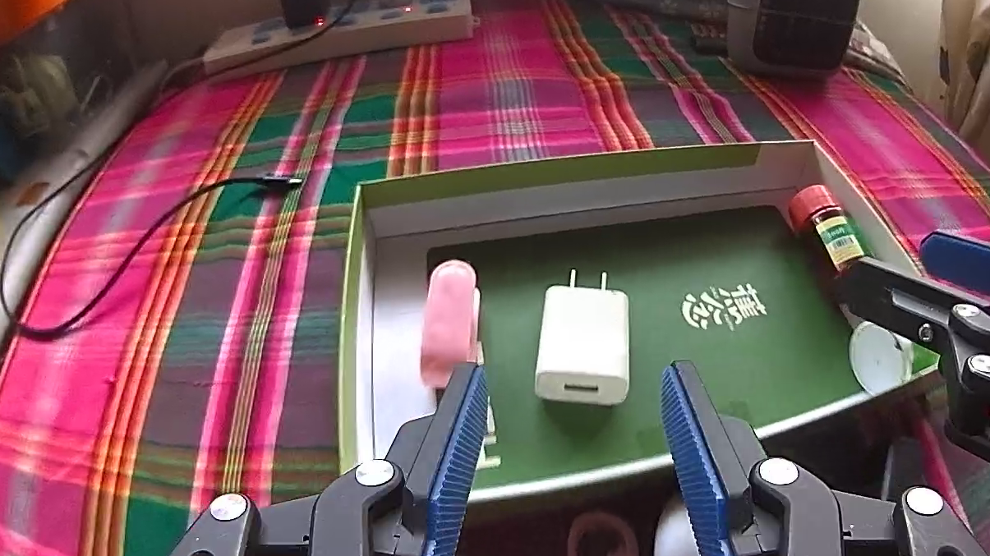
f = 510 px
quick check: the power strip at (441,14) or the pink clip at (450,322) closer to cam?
The pink clip.

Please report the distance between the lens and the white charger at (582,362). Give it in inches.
Roughly 6.8 in.

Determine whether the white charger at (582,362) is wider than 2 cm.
Yes.

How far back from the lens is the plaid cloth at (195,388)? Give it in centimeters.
Roughly 17.0 cm.

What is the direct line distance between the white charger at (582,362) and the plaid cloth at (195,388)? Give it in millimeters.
Roughly 169 mm.

